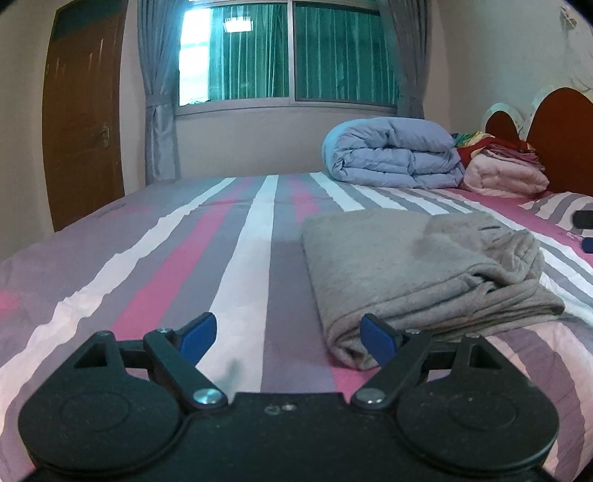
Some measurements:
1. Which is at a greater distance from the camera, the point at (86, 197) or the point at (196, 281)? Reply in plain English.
The more distant is the point at (86, 197).
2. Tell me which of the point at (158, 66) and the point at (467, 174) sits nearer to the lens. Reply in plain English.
The point at (467, 174), I think.
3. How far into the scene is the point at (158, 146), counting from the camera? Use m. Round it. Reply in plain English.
1.4 m or so.
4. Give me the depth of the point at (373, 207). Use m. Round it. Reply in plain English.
Looks like 0.6 m.
